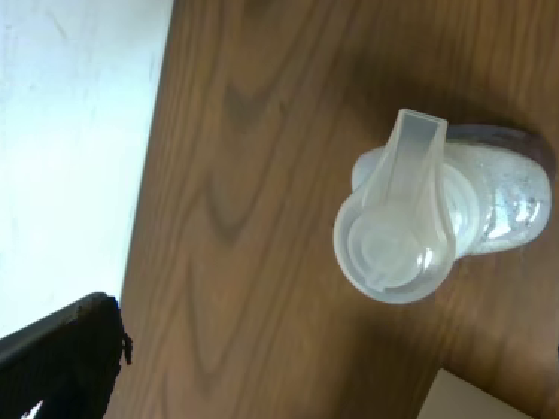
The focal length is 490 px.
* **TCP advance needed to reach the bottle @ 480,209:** 8 cm
